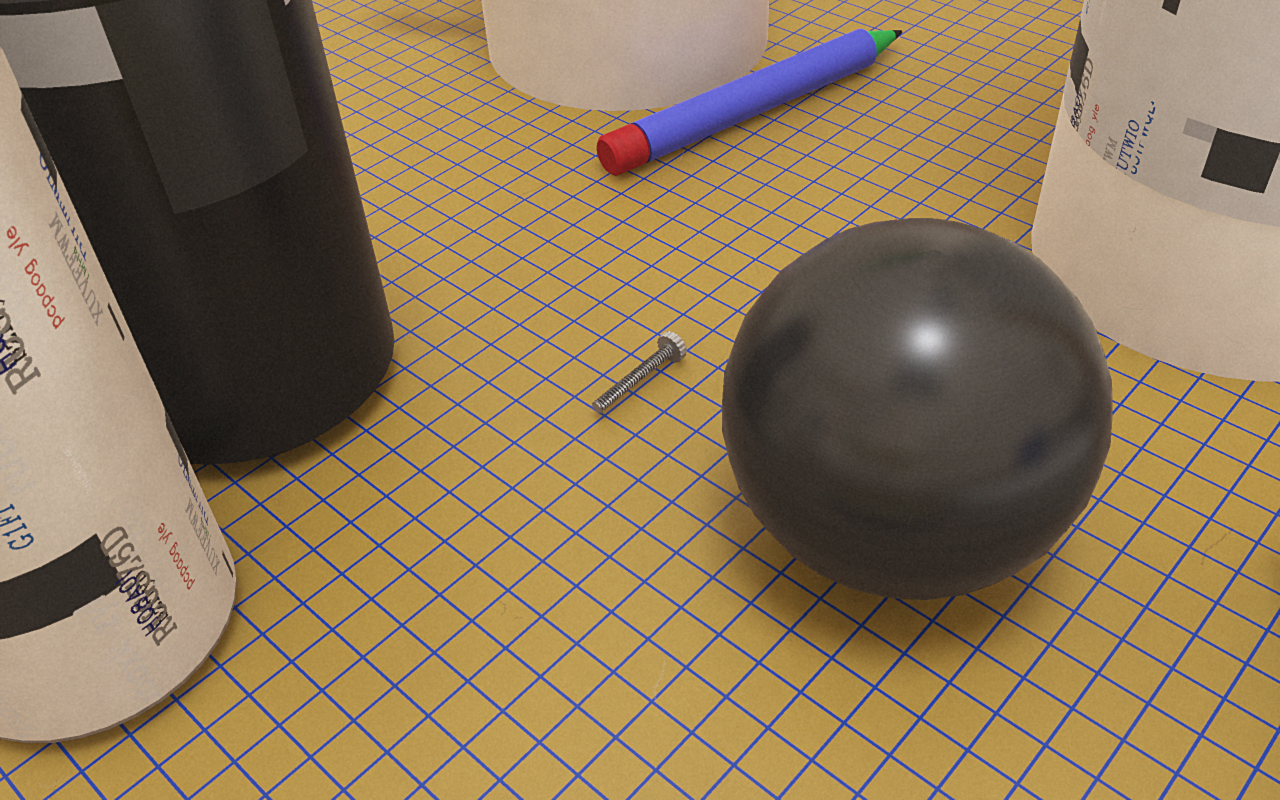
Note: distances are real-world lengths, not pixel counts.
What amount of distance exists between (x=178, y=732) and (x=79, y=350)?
7.6 centimetres

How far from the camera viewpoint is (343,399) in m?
0.249

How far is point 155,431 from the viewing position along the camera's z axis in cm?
18.9

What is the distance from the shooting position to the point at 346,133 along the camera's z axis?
0.348 m

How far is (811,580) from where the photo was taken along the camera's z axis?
0.224 m

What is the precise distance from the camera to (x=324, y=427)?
9.80 inches

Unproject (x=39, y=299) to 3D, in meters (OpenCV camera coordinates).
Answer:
(-0.080, -0.013, 0.158)

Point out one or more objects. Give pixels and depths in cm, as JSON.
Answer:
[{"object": "bolt", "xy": [666, 350], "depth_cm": 26.6}, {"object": "ball", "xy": [917, 408], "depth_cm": 17.6}]

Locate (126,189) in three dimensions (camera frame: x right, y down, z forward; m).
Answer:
(-0.086, -0.035, 0.198)

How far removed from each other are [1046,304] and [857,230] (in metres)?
0.034

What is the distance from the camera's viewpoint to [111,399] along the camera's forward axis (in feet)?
0.576

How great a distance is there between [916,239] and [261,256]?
0.117 m

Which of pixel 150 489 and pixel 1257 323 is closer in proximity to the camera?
pixel 150 489

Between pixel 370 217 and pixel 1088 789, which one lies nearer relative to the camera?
pixel 1088 789

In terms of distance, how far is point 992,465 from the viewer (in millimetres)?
177

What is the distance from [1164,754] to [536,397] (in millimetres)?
142

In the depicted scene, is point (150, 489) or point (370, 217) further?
point (370, 217)

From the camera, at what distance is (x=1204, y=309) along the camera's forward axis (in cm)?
24.9
